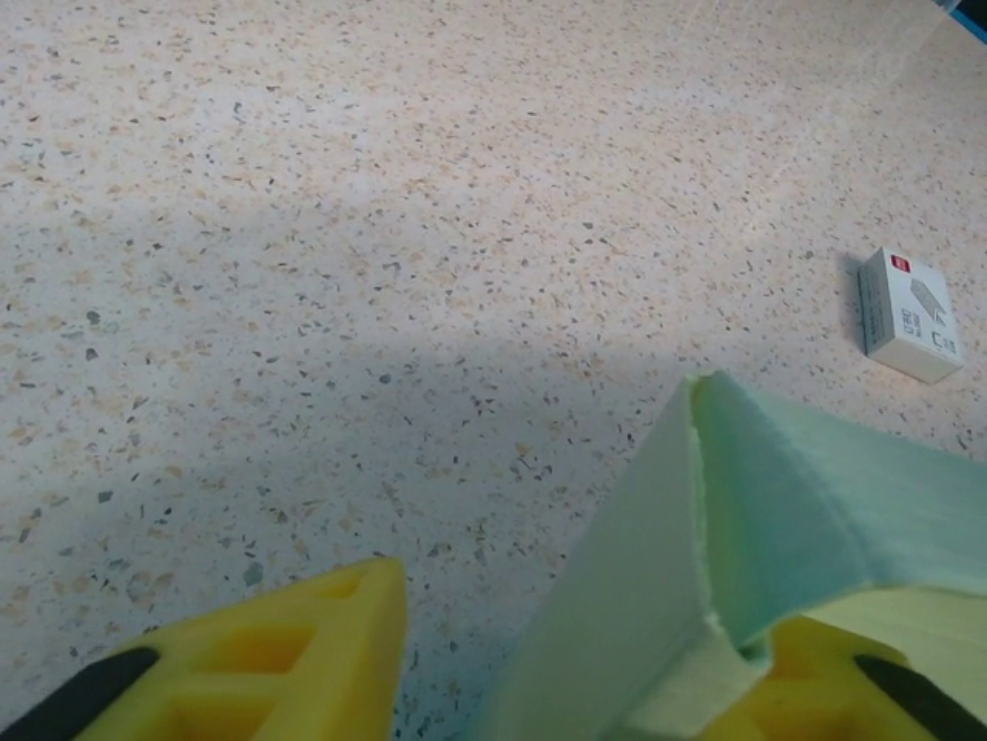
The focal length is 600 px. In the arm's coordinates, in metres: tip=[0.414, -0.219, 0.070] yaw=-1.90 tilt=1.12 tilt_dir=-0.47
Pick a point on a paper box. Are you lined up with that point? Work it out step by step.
Paper box: at (802, 511)
Spot straight below the gripper: (431, 659)
Gap right in the image ≈ 0.018 m
Gap up in the image ≈ -0.003 m
Image right, in the arm's axes = (cos(yaw), sin(yaw)) = (cos(-1.90), sin(-1.90)) = (-0.323, -0.946)
Image up, in the arm's axes = (-sin(yaw), cos(yaw)) = (0.946, -0.323)
Move = gap right * image right + gap up * image up = 0.018 * (-0.323, -0.946) + (-0.003) * (0.946, -0.323) = (-0.009, -0.016) m
Goal = tip + move = (0.414, -0.219) + (-0.009, -0.016) = (0.405, -0.235) m
Length of the move = sqrt((-0.009)^2 + (-0.016)^2) = 0.018 m
Lined up (within 0.02 m)? 0.018 < 0.02, so yes
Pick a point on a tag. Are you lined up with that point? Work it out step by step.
Tag: at (910, 317)
Spot straight below the gripper: (431, 659)
Gap right in the image ≈ 0.178 m
Gap up in the image ≈ 0.131 m
Image right, in the arm's axes = (cos(yaw), sin(yaw)) = (cos(-1.90), sin(-1.90)) = (-0.323, -0.946)
Image up, in the arm's axes = (-sin(yaw), cos(yaw)) = (0.946, -0.323)
Move = gap right * image right + gap up * image up = 0.178 * (-0.323, -0.946) + 0.131 * (0.946, -0.323) = (0.066, -0.211) m
Goal = tip + move = (0.414, -0.219) + (0.066, -0.211) = (0.480, -0.430) m
Length of the move = sqrt(0.066^2 + (-0.211)^2) = 0.221 m
Lined up (within 0.02 m)? 0.221 >= 0.02, so no
